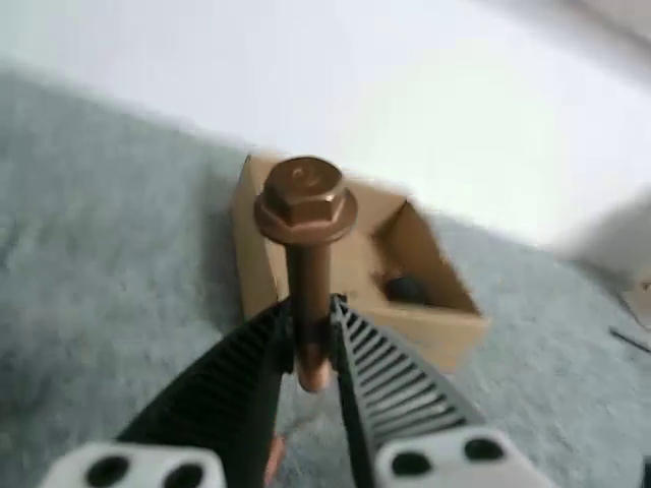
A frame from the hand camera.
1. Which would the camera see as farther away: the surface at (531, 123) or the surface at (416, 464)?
The surface at (531, 123)
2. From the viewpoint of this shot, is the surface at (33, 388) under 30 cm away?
Yep
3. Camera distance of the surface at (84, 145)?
35.3 cm
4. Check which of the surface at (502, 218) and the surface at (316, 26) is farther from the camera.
The surface at (502, 218)
